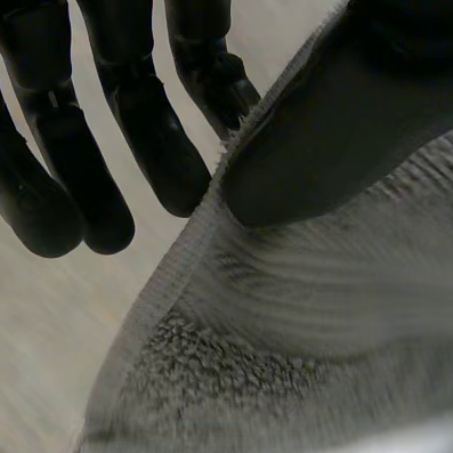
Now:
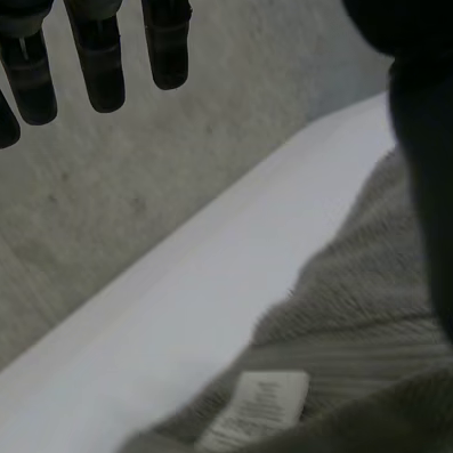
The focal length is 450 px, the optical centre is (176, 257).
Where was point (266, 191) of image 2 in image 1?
out of view
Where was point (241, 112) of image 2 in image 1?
out of view
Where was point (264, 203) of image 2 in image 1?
out of view
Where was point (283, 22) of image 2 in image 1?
out of view
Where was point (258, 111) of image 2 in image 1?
out of view
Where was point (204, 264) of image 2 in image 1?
out of view
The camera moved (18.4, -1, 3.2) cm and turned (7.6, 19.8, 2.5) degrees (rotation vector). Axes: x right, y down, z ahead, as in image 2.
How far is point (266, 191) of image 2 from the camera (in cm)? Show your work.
In image 1: out of view, so can't triangulate
Estimated depth ~ 64.9 cm
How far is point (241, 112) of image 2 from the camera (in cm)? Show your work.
In image 1: out of view, so can't triangulate
Estimated depth ~ 83.9 cm
